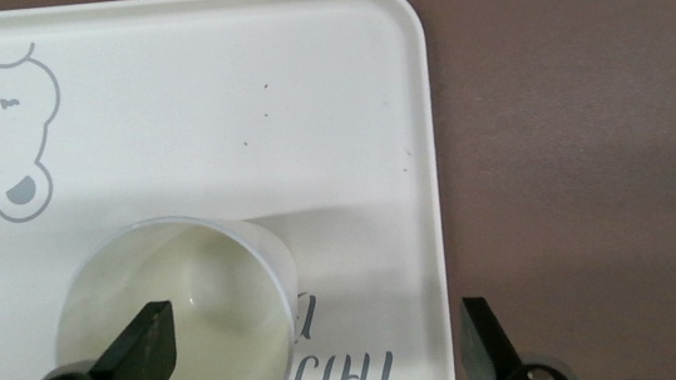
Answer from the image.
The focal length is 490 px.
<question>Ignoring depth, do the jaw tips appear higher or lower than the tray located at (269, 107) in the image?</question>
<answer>lower</answer>
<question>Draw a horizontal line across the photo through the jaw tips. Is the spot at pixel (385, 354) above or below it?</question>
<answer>below</answer>
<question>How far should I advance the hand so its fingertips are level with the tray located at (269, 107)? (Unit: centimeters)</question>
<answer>8.3 centimeters</answer>
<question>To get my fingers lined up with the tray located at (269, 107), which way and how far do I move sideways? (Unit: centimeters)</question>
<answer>left by 2.8 centimeters</answer>
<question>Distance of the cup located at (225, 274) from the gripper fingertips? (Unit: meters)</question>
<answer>0.085 meters</answer>
